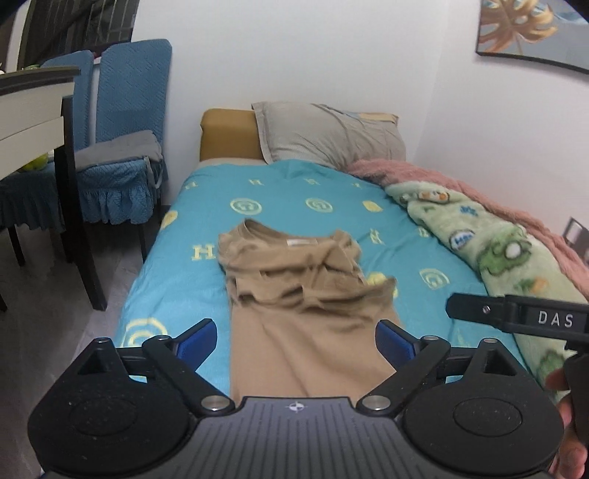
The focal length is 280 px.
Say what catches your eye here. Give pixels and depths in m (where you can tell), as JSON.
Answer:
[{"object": "white wall", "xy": [331, 55], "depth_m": 0.999}, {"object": "shirt", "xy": [305, 294], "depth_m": 0.345}, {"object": "table", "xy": [33, 103]}]

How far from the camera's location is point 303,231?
0.588m

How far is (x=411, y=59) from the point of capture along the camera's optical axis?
3.400 feet

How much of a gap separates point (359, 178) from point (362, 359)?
34.59 inches

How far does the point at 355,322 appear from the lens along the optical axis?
13.63 inches

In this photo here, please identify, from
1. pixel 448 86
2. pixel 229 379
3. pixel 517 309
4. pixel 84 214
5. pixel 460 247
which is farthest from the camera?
pixel 448 86

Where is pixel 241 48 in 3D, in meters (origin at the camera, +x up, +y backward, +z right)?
(0.911, -0.923, -0.240)

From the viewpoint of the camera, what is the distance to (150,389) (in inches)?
2.31

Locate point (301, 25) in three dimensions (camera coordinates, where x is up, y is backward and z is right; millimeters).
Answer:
(1032, -897, 22)

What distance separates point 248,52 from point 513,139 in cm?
114.8

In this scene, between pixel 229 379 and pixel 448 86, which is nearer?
pixel 229 379

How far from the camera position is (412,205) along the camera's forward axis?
2.617 feet

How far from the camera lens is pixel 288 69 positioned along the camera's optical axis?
1013mm

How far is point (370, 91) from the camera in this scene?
3.683 feet

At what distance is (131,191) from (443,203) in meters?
1.033

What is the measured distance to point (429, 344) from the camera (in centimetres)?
8.9

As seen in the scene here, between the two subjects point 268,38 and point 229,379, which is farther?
point 268,38

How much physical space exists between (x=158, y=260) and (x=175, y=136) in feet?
3.015
